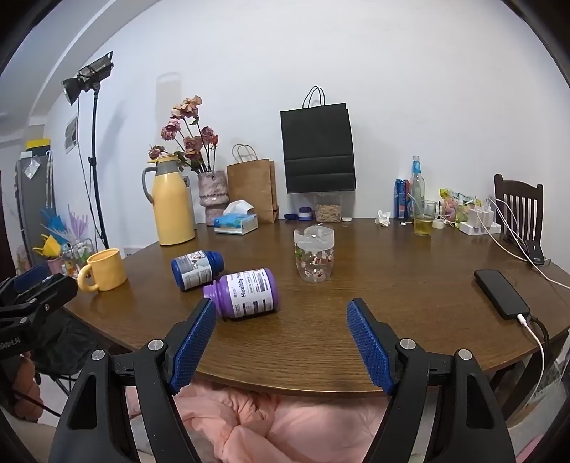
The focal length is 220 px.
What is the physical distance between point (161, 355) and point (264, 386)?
0.161 m

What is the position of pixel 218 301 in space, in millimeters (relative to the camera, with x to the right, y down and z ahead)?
(-84, 80, 276)

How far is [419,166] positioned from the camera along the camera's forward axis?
712 mm

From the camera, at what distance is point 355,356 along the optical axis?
0.213 metres

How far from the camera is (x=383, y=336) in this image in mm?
78

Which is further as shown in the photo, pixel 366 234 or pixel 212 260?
pixel 366 234

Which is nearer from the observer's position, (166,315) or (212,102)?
(166,315)

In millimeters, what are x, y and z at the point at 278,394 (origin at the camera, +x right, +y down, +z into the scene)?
(-3, 158, 185)

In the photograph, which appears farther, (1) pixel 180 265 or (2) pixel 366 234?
(2) pixel 366 234

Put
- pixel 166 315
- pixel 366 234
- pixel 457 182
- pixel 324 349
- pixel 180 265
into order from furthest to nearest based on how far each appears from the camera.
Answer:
pixel 457 182 > pixel 366 234 > pixel 180 265 > pixel 166 315 > pixel 324 349

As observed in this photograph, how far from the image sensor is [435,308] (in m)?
0.262

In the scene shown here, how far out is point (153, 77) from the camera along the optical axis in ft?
2.815

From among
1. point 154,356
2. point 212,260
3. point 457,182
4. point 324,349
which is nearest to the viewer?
point 154,356

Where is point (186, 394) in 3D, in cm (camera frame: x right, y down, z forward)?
(-14.5, 23.4, 25.2)

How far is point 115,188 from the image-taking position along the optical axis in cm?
115.0

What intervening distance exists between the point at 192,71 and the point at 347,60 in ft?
2.512

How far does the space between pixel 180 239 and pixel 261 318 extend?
52.5 cm

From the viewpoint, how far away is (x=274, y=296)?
29.2 centimetres

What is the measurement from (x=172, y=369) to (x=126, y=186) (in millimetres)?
1484

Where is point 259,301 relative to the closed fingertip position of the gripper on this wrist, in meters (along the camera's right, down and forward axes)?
(-0.031, 0.043, 0.155)

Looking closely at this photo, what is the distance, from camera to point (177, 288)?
0.397 m

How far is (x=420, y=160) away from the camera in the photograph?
734 millimetres

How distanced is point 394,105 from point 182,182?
88.3 centimetres

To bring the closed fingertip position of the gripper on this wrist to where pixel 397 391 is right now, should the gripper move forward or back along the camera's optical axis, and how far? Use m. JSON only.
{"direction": "back", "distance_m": 0.080}

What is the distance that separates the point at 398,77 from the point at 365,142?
0.361m

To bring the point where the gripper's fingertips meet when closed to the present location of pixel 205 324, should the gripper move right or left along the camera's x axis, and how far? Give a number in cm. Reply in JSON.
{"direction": "left", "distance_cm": 3.7}

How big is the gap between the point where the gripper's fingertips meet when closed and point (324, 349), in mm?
144
